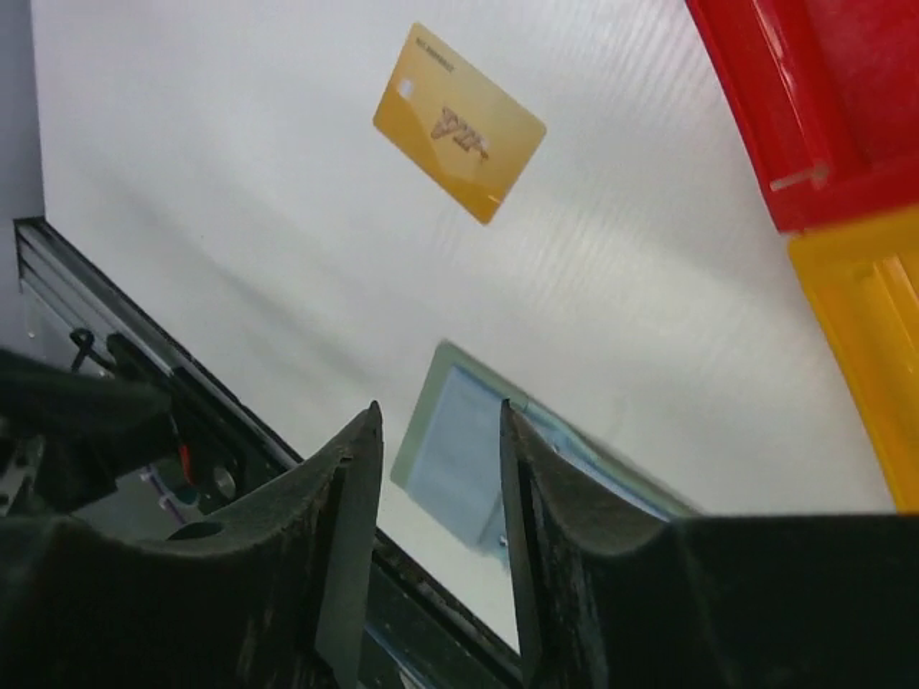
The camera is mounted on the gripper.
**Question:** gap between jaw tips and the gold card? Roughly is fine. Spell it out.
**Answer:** seventeen centimetres

